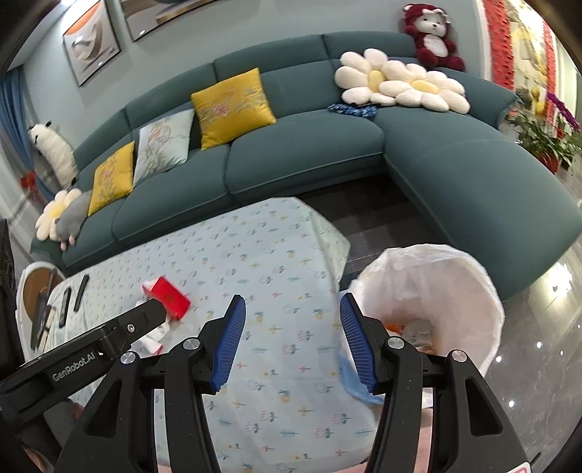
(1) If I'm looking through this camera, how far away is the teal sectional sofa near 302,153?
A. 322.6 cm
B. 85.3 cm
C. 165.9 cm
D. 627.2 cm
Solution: B. 85.3 cm
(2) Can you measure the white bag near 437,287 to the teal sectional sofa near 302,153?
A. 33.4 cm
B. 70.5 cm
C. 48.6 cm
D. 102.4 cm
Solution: B. 70.5 cm
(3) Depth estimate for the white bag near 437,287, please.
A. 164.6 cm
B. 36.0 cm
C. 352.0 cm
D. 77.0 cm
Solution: B. 36.0 cm
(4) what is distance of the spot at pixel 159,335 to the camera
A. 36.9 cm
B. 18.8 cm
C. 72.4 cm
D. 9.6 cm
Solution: A. 36.9 cm
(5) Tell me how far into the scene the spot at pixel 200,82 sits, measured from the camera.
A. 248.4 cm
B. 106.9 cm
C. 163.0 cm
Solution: B. 106.9 cm
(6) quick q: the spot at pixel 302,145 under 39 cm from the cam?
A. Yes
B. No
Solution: B. No
